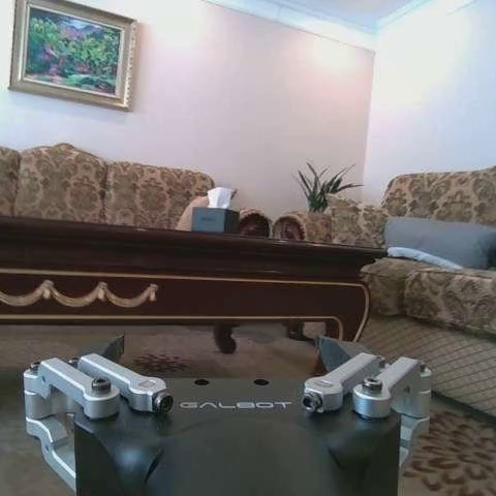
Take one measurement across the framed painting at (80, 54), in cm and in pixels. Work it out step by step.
Physical size ≈ 79.2 cm
Edges: (13, 49), (133, 58)
Apparent size = sqrt((133 - 13)^2 + (58 - 49)^2) = 120 px
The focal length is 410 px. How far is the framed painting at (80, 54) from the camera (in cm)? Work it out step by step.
Depth = focal length * physical size / apparent size = 410 * 79.2 / 120 = 270.6 cm
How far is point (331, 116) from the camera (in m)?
3.519
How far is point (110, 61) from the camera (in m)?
2.834
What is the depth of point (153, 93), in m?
2.967
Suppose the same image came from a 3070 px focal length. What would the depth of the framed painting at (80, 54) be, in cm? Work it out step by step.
Depth = focal length * physical size / apparent size = 3070 * 79.2 / 120 = 2026.2 cm
